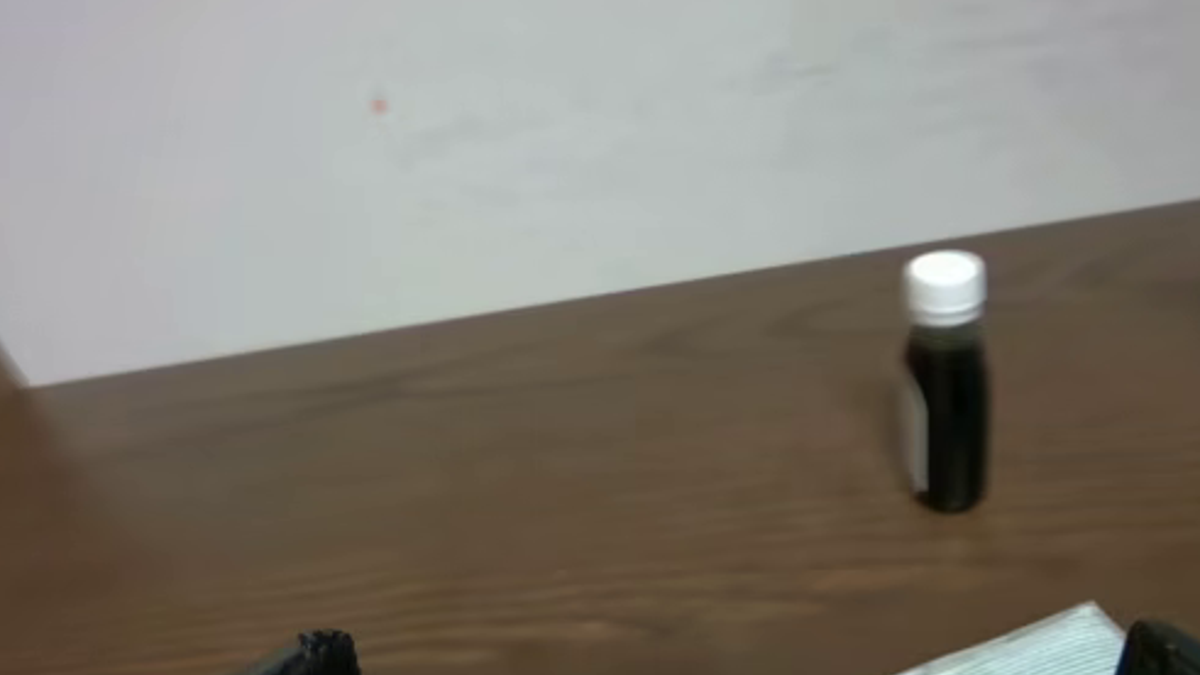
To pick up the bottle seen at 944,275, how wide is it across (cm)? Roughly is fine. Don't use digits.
Three centimetres.

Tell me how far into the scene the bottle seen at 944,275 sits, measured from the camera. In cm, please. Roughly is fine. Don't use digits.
Thirty-one centimetres.

